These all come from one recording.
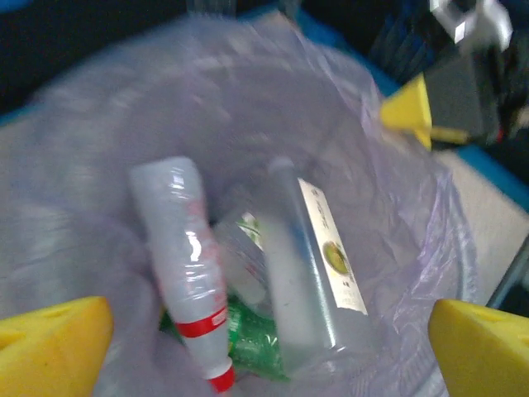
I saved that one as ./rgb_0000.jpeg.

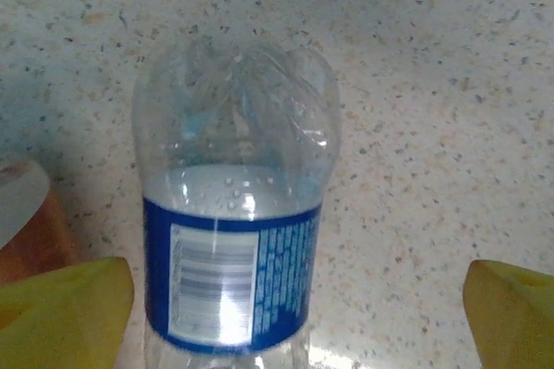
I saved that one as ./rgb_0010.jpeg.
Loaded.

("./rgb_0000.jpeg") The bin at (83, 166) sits 6 in from the gripper's fingertips.
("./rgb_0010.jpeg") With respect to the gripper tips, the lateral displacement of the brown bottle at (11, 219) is 3 in to the left.
